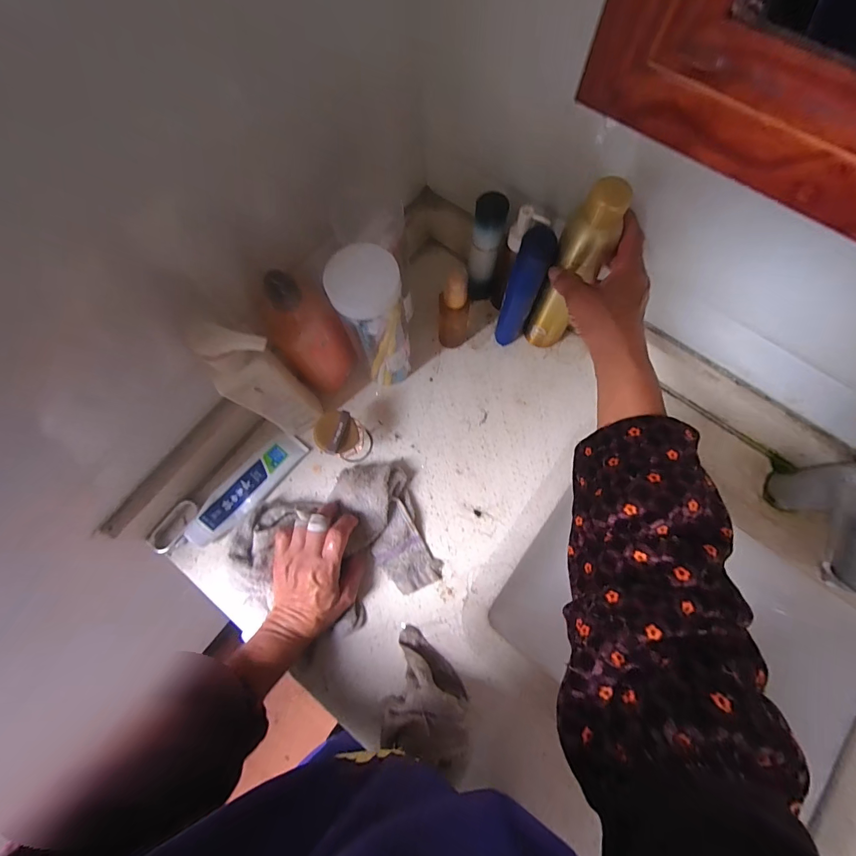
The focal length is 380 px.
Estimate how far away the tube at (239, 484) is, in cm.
48.6
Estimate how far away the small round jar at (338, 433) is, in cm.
48.0
